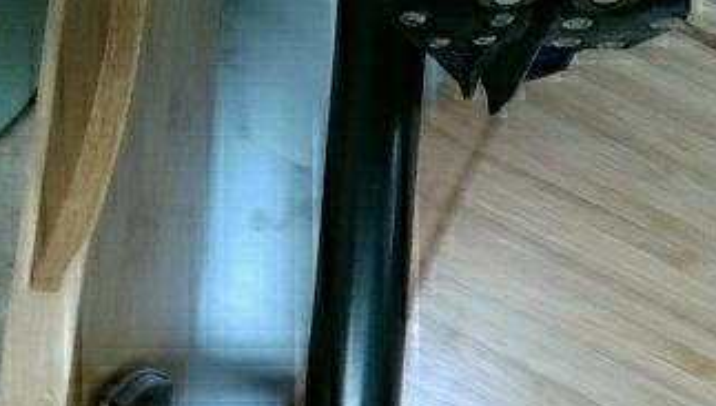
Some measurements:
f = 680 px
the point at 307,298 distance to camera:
224mm
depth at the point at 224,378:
219mm
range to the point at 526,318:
220mm
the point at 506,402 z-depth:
215mm
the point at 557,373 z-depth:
218mm
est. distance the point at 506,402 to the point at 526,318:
27mm
